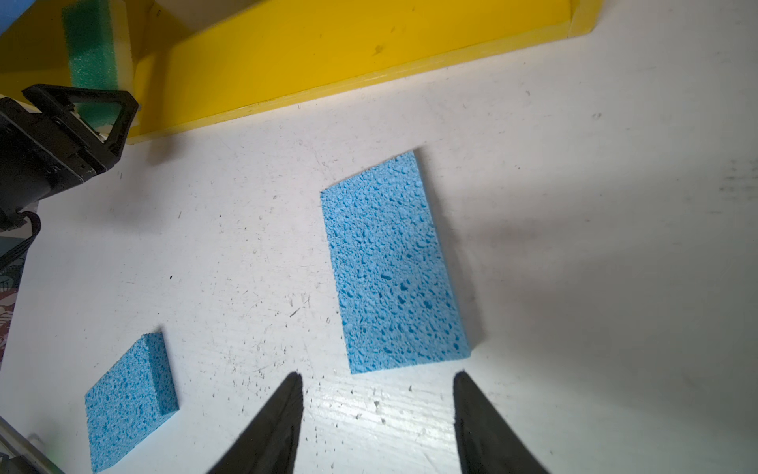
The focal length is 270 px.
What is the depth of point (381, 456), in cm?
16.6
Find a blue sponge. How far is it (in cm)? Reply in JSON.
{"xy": [401, 318], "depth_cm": 16.0}
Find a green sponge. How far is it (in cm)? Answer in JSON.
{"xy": [96, 27], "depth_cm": 26.5}
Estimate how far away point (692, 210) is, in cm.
12.4
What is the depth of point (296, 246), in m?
0.22
